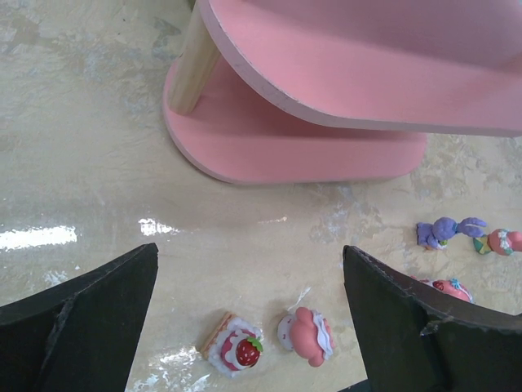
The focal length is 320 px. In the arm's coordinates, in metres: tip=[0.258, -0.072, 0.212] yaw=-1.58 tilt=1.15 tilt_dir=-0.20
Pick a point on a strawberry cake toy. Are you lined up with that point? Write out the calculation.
Strawberry cake toy: at (232, 349)
Spot straight below the gripper: (178, 270)
Gap right in the image ≈ 0.045 m
Gap up in the image ≈ -0.070 m
Image right, in the arm's axes = (cos(yaw), sin(yaw)) = (cos(-1.58), sin(-1.58)) = (-0.009, -1.000)
Image up, in the arm's axes = (-sin(yaw), cos(yaw)) = (1.000, -0.009)
Move = gap right × image right + gap up × image up = 0.045 × (-0.009, -1.000) + (-0.070) × (1.000, -0.009) = (-0.070, -0.044) m
Goal = tip + move = (0.258, -0.072) + (-0.070, -0.044) = (0.188, -0.116) m
Distance to move = √((-0.070)² + (-0.044)²) = 0.083 m
Lined up (within 0.02 m)? 0.083 ≥ 0.02, so no
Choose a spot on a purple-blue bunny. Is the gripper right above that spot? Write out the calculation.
Purple-blue bunny: at (434, 236)
Spot straight below the gripper: (178, 270)
Gap right in the image ≈ 0.354 m
Gap up in the image ≈ 0.054 m
Image right, in the arm's axes = (cos(yaw), sin(yaw)) = (cos(-1.58), sin(-1.58)) = (-0.009, -1.000)
Image up, in the arm's axes = (-sin(yaw), cos(yaw)) = (1.000, -0.009)
Move = gap right × image right + gap up × image up = 0.354 × (-0.009, -1.000) + 0.054 × (1.000, -0.009) = (0.051, -0.354) m
Goal = tip + move = (0.258, -0.072) + (0.051, -0.354) = (0.309, -0.426) m
Distance to move = √(0.051² + (-0.354)²) = 0.358 m
Lined up (within 0.02 m)? 0.358 ≥ 0.02, so no
